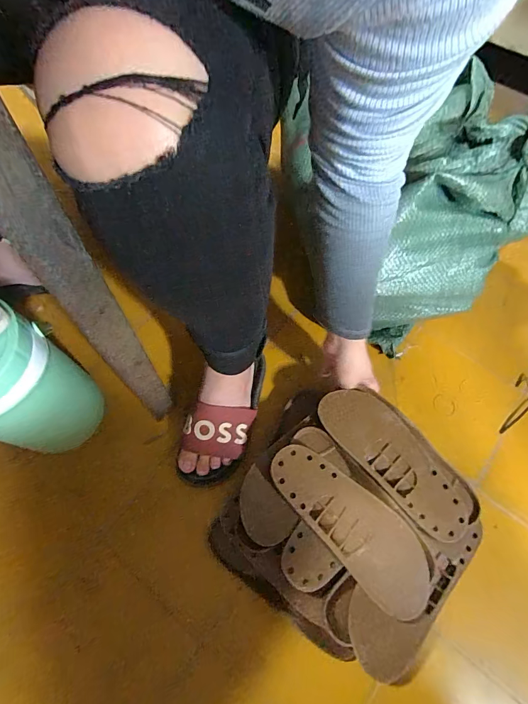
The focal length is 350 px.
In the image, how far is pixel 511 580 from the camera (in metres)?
0.510

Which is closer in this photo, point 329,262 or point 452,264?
point 329,262

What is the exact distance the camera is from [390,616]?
421mm

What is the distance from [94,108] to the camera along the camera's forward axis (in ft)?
0.491

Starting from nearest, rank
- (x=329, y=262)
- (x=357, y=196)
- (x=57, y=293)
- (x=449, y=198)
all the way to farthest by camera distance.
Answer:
(x=57, y=293) < (x=357, y=196) < (x=329, y=262) < (x=449, y=198)

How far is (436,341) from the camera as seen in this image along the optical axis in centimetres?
66.3

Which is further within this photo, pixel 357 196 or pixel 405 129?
pixel 357 196

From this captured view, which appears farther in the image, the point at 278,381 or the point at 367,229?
the point at 278,381

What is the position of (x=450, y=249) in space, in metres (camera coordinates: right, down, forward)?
(0.248, -0.137, 0.470)

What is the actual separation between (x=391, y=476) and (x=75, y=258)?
447 millimetres

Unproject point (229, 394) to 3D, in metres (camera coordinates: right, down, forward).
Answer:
(-0.051, 0.063, 0.522)

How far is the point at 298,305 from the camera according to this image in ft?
2.202

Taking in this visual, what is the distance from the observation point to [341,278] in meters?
0.399

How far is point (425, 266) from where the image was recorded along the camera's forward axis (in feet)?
1.556

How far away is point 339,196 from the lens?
1.127 feet

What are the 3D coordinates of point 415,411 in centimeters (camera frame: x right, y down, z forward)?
(25.7, 10.0, 59.8)

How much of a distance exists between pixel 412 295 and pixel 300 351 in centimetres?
21.3

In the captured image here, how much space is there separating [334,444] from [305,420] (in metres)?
0.053

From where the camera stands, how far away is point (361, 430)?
50.0 centimetres

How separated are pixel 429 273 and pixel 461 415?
26.8 cm

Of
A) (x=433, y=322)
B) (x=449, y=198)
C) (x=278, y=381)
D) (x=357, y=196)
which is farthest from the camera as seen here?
(x=433, y=322)

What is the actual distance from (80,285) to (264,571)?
420 mm

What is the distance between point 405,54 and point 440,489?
476mm
